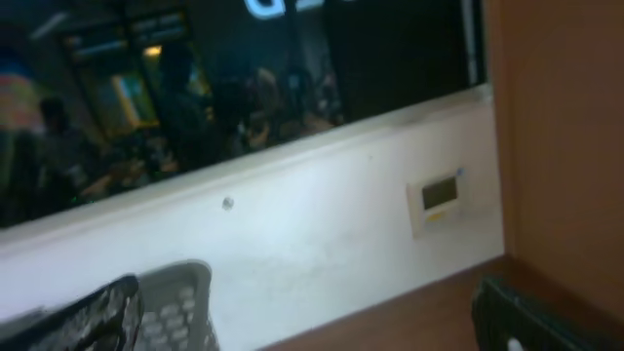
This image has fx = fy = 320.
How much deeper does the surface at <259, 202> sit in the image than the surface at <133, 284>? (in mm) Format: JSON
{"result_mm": 486}
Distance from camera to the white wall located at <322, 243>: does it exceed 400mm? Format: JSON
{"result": true}
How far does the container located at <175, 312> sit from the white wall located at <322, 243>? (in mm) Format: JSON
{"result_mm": 282}
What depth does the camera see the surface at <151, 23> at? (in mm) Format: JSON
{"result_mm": 517}
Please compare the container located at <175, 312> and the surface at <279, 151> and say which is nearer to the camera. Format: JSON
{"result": "container located at <175, 312>"}
